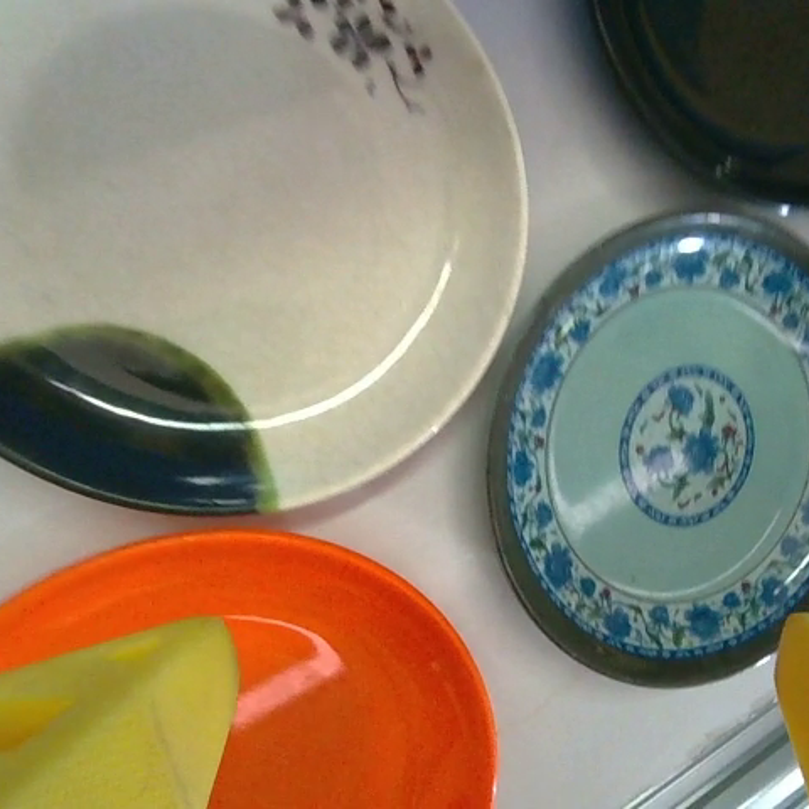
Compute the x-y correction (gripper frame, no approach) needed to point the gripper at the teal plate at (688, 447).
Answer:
right: 0.062 meters; down: 0.038 meters
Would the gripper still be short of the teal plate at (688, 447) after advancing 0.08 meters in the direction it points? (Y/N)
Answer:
Y
